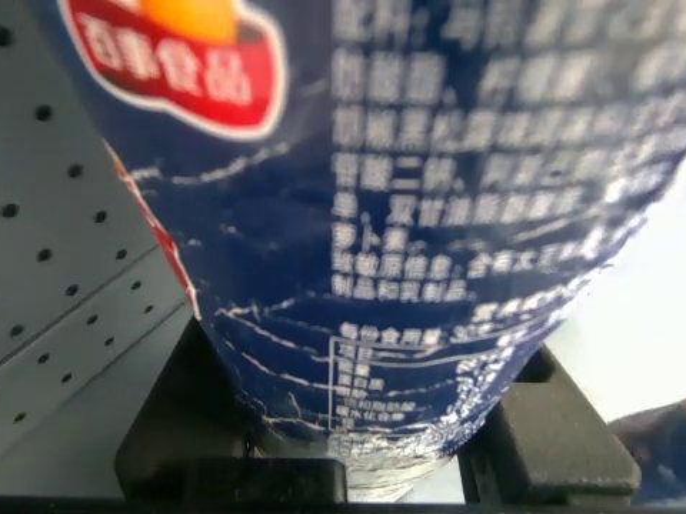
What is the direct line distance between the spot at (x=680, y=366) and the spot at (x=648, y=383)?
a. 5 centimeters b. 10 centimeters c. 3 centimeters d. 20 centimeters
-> c
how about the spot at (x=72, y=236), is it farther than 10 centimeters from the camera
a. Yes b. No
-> a
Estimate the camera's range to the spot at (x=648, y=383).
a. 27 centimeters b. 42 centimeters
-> a
